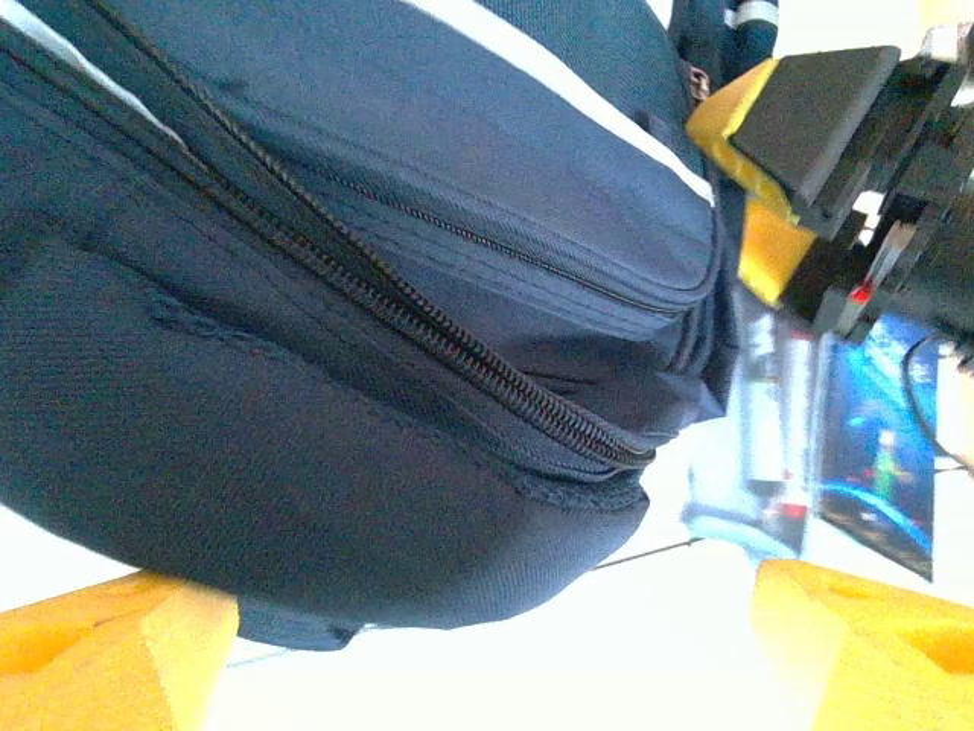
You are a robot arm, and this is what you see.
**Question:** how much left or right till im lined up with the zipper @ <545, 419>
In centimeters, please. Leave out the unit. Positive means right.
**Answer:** 1

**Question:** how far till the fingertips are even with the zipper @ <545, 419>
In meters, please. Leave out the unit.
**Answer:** 0.04

